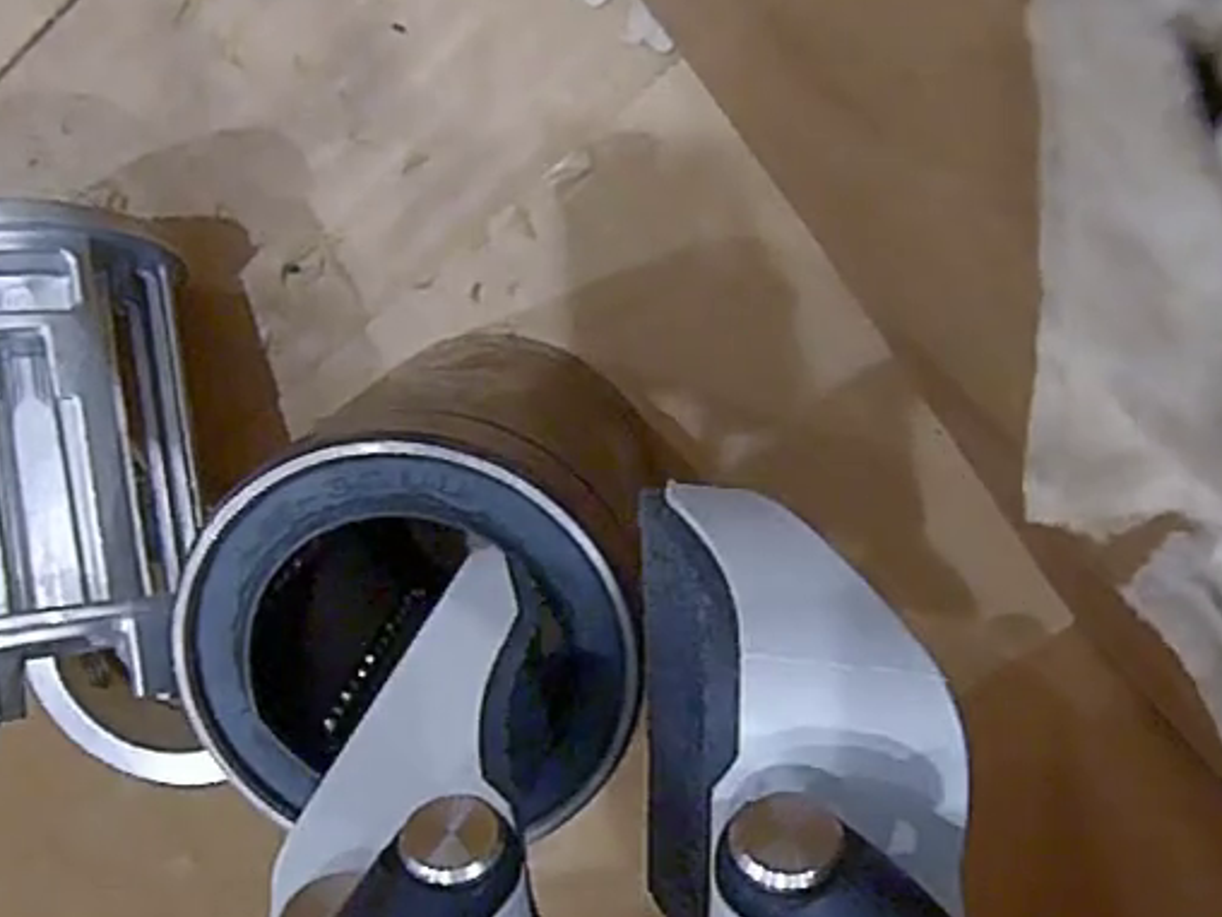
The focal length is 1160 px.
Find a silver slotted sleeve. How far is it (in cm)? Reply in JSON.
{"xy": [6, 465], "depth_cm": 14.5}
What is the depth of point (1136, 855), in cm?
16.1
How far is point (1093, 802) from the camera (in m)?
0.17
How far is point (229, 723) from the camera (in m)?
0.13
